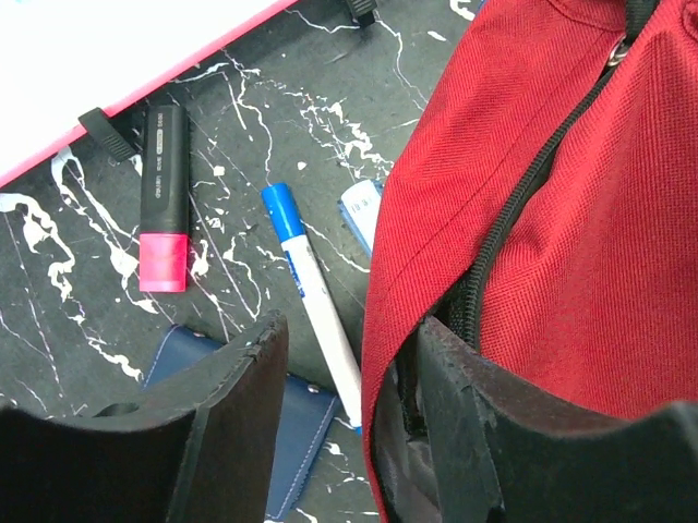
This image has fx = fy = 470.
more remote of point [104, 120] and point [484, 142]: point [104, 120]
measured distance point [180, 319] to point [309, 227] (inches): 3.7
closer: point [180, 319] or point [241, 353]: point [241, 353]
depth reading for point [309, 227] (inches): 10.5
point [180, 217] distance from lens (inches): 10.5
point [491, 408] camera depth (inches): 2.9
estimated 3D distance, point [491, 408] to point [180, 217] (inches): 9.0
